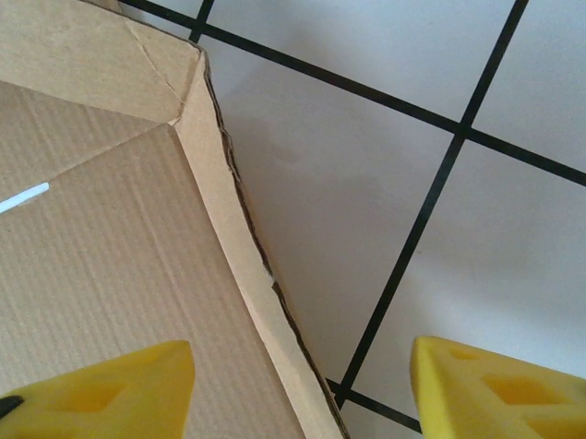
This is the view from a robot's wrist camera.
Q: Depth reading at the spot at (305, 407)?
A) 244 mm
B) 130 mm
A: B
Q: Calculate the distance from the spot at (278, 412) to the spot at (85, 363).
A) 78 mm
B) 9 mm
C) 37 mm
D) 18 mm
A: A
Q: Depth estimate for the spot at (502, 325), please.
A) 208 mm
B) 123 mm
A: B
